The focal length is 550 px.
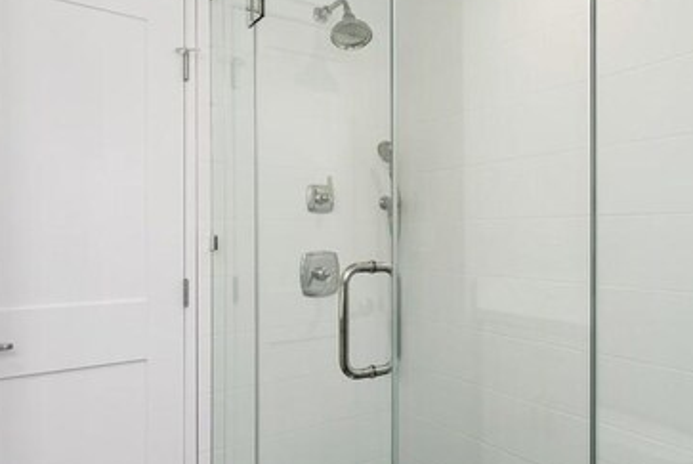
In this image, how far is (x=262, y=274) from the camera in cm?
197

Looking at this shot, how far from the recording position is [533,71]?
1338mm

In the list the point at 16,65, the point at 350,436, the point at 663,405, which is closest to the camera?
the point at 663,405

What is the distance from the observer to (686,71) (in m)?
1.21

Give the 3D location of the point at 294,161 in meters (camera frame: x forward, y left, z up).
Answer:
(1.79, 0.15, 0.22)

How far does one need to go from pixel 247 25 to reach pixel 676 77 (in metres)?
1.44

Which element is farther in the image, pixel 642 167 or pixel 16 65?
pixel 16 65

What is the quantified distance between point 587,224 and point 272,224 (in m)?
1.06

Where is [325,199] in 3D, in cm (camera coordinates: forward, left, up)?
(166, 5, 9)

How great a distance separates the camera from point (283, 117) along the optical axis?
185 centimetres

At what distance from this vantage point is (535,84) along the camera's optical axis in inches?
52.7

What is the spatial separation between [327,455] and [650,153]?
4.13 ft

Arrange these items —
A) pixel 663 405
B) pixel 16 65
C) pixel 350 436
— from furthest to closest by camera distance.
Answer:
1. pixel 16 65
2. pixel 350 436
3. pixel 663 405

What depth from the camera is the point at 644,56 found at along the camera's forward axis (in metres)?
1.22

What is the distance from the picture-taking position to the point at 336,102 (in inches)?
63.2

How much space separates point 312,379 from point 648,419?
989 mm

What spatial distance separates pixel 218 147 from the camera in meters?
2.25

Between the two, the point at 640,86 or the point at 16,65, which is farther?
the point at 16,65

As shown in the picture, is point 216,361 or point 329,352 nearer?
point 329,352

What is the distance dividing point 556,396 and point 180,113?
5.47 ft

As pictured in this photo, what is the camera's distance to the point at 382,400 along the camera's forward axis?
140cm

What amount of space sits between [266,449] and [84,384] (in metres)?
0.64

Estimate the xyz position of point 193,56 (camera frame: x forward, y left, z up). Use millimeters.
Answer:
(2230, 555, 664)
